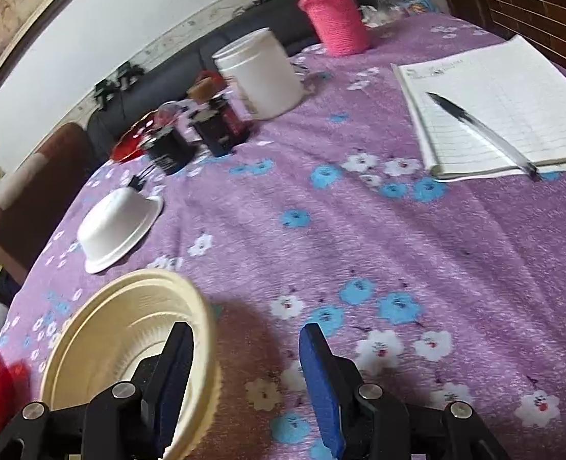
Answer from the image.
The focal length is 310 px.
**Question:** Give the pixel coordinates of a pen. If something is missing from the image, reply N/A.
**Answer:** (500, 142)

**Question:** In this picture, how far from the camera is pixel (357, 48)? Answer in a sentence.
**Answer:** In camera coordinates, pixel (357, 48) has a depth of 42 centimetres.

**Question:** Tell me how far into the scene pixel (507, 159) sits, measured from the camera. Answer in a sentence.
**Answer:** The depth of pixel (507, 159) is 18 centimetres.

